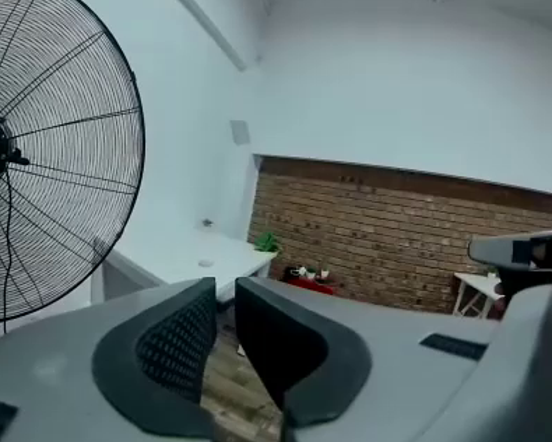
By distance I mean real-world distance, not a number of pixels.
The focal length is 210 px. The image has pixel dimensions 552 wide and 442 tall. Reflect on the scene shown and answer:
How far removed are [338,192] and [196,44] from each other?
1.482 meters

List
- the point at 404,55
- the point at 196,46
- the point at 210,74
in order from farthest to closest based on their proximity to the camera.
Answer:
the point at 404,55 > the point at 210,74 > the point at 196,46

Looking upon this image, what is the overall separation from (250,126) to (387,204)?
1.240m

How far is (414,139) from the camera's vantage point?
1.402 meters

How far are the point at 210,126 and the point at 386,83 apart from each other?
1.398m

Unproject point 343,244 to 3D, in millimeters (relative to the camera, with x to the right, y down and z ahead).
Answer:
(526, 186, 1711)

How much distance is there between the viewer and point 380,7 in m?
1.308

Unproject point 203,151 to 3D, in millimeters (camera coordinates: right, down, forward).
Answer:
(-478, -460, 1299)

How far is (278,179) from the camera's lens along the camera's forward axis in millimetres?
1817

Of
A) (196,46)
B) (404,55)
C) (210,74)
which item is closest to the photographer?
(196,46)

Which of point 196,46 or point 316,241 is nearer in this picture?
point 196,46

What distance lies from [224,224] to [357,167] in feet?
3.818

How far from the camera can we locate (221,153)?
1.511 m

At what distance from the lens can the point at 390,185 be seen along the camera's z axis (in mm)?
1597

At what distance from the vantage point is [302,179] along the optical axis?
176.6 cm

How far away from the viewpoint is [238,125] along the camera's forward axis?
5.000ft

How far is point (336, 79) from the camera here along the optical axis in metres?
1.477

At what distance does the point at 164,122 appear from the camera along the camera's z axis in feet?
2.990

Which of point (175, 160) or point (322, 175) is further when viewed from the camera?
point (322, 175)

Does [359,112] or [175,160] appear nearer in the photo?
[175,160]

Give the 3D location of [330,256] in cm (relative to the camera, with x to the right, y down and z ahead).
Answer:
(43.4, 28.6, 174.2)

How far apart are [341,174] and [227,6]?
154.3cm

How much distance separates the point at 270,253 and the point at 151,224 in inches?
27.13
